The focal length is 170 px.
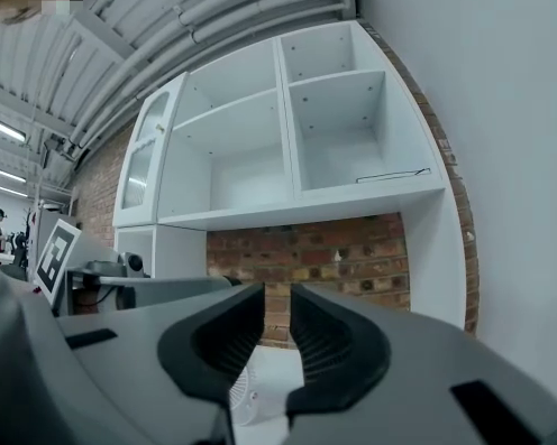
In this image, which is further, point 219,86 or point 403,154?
point 219,86

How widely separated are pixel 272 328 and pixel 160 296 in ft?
2.07

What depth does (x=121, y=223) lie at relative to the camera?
0.48 metres

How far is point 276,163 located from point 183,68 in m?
1.28

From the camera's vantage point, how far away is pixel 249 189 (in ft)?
2.04

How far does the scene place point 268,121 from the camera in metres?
0.48

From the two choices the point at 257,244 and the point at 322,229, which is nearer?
the point at 322,229

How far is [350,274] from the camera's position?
542 millimetres

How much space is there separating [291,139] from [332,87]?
0.690 ft

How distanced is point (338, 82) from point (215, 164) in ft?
1.87

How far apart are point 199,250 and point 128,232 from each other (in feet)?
0.89

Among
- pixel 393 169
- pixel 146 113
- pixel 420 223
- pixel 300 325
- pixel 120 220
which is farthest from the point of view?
pixel 146 113

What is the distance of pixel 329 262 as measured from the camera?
22.34 inches

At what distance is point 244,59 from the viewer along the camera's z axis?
1.571 ft

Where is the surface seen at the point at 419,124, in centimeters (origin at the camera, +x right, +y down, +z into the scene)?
(28.8, -19.0, 24.9)

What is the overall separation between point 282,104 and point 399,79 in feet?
0.97

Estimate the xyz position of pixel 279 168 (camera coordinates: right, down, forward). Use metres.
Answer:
(0.002, -0.196, 0.596)

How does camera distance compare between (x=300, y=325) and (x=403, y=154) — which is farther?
(x=403, y=154)

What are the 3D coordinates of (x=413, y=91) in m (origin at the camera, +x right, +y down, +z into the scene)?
(0.613, -0.569, 0.501)

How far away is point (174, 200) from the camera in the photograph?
49.3 centimetres

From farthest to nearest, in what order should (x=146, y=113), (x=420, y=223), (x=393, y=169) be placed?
(x=146, y=113) → (x=393, y=169) → (x=420, y=223)

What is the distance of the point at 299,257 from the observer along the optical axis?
603mm

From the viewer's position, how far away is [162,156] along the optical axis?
446 millimetres
